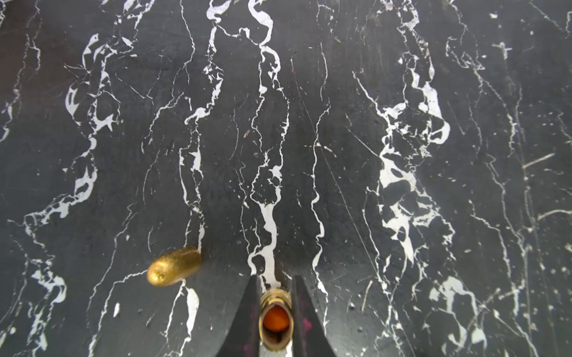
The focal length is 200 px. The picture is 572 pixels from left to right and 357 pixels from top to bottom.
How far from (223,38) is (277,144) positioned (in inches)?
4.25

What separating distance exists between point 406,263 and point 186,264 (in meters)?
0.151

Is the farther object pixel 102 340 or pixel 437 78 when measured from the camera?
pixel 437 78

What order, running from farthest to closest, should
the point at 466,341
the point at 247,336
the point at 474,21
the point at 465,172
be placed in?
the point at 474,21
the point at 465,172
the point at 466,341
the point at 247,336

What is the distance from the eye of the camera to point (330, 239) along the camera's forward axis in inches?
5.78

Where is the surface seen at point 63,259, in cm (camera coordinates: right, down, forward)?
(-16.3, 6.0, 15.0)

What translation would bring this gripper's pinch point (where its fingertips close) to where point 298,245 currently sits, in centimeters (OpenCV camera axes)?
(1.4, -0.1, 5.1)

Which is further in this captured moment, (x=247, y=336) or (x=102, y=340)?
(x=102, y=340)

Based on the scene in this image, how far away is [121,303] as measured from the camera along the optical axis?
143 mm

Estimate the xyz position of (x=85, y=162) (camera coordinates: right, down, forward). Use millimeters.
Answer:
(-159, -9, 164)

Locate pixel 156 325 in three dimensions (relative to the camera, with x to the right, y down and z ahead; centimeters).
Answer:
(-8.6, 9.9, 14.0)

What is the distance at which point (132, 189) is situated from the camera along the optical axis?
0.521 feet

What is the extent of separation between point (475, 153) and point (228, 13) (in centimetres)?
23.9

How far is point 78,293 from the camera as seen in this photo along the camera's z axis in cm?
14.5

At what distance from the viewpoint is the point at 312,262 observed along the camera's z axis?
144mm

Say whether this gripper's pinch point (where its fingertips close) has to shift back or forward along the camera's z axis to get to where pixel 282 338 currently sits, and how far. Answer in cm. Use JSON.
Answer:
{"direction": "back", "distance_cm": 1.7}

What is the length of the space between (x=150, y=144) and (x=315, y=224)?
0.147 meters

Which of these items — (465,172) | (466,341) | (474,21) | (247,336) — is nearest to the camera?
(247,336)

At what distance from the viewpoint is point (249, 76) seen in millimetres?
174

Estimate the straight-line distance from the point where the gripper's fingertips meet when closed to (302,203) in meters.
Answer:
0.067

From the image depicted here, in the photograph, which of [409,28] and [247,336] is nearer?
[247,336]

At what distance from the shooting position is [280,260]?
14.5 cm

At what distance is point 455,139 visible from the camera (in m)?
0.158

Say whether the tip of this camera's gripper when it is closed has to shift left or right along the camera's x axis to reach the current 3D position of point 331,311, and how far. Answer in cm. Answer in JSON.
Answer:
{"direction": "right", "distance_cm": 3.6}

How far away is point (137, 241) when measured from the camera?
0.496 feet

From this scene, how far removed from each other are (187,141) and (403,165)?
17.4 cm
